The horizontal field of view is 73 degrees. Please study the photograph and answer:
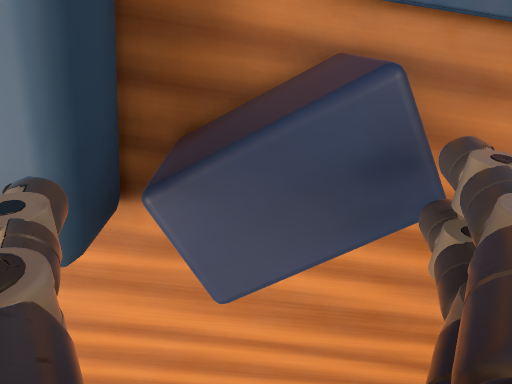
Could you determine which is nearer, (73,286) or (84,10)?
(84,10)

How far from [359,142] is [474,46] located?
16.3cm

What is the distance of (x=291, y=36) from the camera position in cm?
25.1

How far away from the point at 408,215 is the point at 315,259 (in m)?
0.056

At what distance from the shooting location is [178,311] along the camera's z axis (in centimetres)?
35.6

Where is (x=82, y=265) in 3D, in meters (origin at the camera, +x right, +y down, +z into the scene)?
(-0.166, 0.070, 0.331)

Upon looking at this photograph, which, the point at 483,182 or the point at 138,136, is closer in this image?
the point at 483,182

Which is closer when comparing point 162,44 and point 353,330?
point 162,44

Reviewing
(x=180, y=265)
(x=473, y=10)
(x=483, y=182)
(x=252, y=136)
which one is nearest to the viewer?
(x=483, y=182)

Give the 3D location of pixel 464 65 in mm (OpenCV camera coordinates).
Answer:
(158, -96, 262)

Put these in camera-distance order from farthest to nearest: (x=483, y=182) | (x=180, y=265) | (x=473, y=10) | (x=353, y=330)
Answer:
(x=353, y=330), (x=180, y=265), (x=473, y=10), (x=483, y=182)

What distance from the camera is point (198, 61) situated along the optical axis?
257 mm

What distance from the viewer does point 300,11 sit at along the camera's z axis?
0.245m

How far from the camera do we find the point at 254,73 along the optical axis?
0.858ft

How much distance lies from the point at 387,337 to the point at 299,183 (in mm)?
283

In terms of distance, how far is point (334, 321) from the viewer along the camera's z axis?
0.366 metres

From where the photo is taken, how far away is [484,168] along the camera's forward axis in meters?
0.115

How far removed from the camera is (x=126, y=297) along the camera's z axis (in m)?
0.348

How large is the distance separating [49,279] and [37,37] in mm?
124

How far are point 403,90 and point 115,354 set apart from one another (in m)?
0.385

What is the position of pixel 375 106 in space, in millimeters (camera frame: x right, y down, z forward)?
(57, -41, 164)

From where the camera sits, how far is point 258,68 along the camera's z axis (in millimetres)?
260

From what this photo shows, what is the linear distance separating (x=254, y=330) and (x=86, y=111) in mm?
274
